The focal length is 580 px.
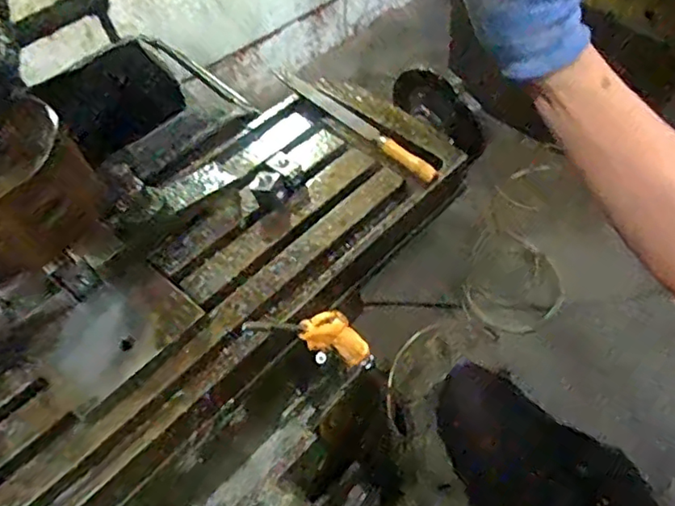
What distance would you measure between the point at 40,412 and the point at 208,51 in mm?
1630

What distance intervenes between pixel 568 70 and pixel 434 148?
14.08 inches

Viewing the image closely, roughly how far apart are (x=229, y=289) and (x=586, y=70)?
1.276 feet

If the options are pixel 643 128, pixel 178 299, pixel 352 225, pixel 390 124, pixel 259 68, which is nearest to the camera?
pixel 643 128

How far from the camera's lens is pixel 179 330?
0.54 metres

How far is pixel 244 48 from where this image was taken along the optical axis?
81.11 inches

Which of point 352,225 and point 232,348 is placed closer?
point 232,348

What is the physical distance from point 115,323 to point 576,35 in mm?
449

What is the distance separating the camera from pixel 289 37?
2171mm

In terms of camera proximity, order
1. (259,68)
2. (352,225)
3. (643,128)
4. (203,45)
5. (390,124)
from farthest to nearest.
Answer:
1. (259,68)
2. (203,45)
3. (390,124)
4. (352,225)
5. (643,128)

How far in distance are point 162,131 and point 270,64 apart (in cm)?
156.9

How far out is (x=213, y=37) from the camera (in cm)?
192.8

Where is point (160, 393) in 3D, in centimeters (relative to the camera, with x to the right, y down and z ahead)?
(-15.3, 12.3, 52.8)

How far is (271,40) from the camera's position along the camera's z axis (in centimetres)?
213.7

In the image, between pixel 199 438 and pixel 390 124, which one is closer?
pixel 199 438

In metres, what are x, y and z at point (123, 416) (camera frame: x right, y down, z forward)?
(-0.180, 0.139, 0.518)

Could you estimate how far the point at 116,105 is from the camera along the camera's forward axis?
0.80 metres

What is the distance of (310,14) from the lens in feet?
7.09

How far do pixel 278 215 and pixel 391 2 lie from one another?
6.433ft

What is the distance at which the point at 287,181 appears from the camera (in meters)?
0.64

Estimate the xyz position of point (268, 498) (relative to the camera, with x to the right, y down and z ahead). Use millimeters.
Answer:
(-72, 262, 633)

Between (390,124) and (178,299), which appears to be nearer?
(178,299)

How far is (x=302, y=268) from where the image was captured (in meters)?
0.59
